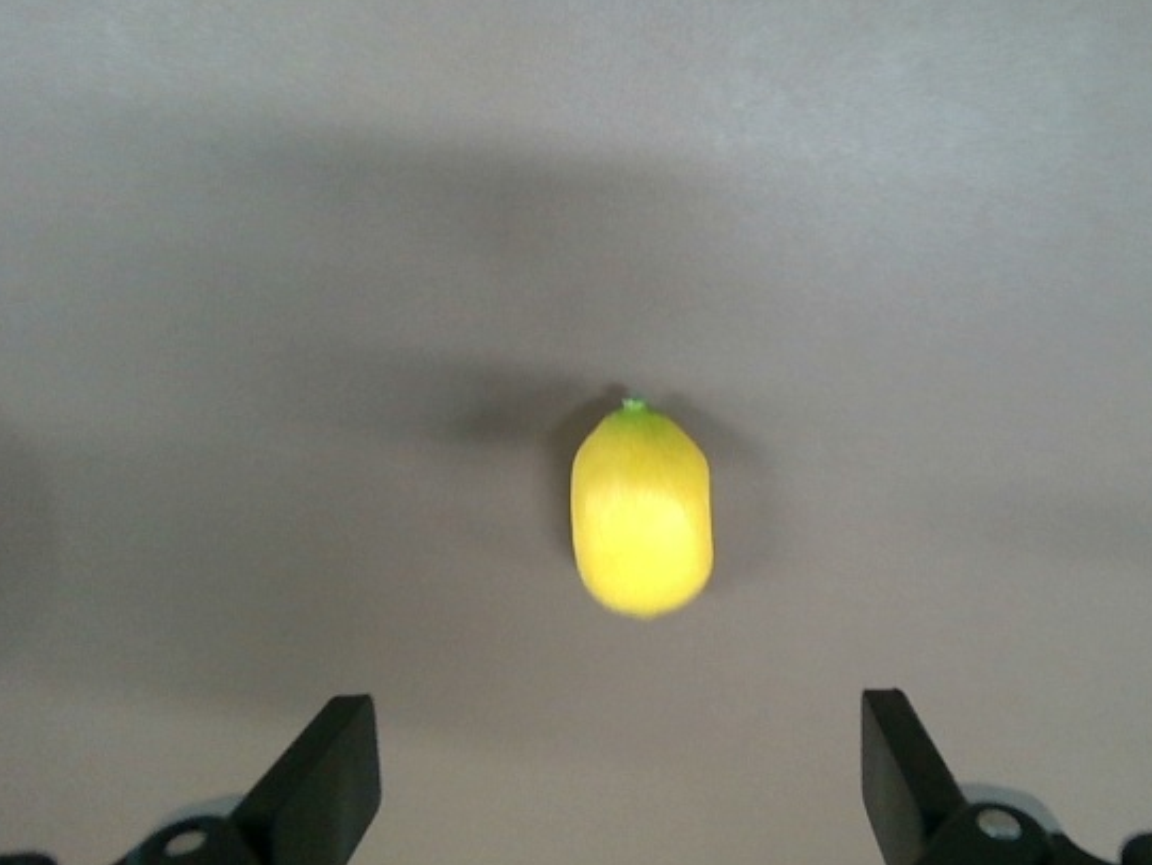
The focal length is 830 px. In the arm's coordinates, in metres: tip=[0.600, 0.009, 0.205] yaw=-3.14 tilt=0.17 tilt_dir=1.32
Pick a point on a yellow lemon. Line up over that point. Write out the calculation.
Yellow lemon: pixel (639, 474)
Going straight down, the gripper lands at: (660, 446)
Offset right in the image ~ -0.007 m
Offset up in the image ~ -0.007 m
Image right, in the arm's axes = (cos(yaw), sin(yaw)) = (cos(-3.14), sin(-3.14)) = (-1.000, -0.002)
Image up, in the arm's axes = (-sin(yaw), cos(yaw)) = (0.002, -1.000)
Move = offset right * image right + offset up * image up = -0.007 * (-1.000, -0.002) + (-0.007) * (0.002, -1.000) = (0.007, 0.007) m
Goal = tip + move = (0.600, 0.009) + (0.007, 0.007) = (0.607, 0.016) m
Distance to move = sqrt(0.007**2 + 0.007**2) = 0.010 m
Lined up already (within 0.02 m)? 0.010 < 0.02, so yes
